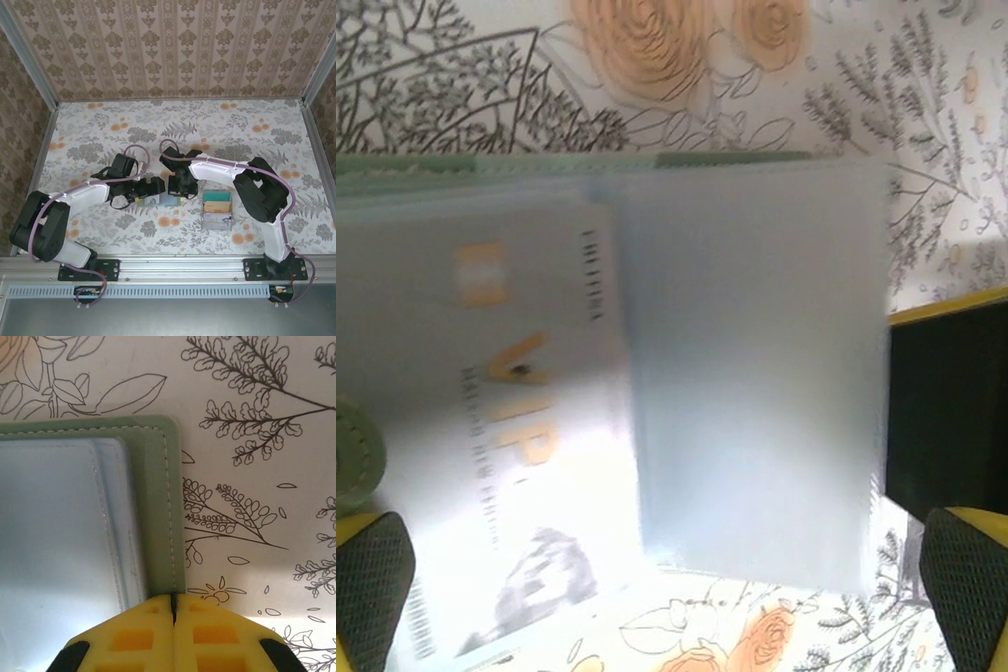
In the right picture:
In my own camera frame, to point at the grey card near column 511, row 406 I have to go up.
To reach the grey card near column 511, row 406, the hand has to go left.
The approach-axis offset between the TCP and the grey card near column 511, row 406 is 2.1 cm.
